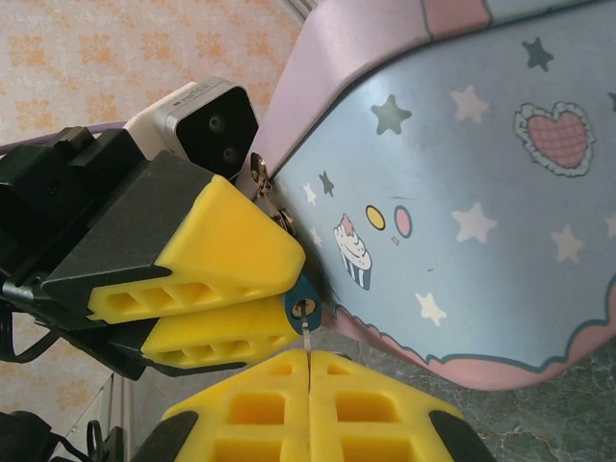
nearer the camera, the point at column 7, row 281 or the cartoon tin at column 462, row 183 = the cartoon tin at column 462, row 183
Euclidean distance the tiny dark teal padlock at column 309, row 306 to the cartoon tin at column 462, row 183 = 7 cm
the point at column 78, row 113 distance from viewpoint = 61 cm
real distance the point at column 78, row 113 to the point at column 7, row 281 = 60 cm
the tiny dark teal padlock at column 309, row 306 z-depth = 12 cm
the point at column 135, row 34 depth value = 63 cm
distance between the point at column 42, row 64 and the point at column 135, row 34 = 15 cm
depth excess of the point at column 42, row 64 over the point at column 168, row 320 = 46 cm
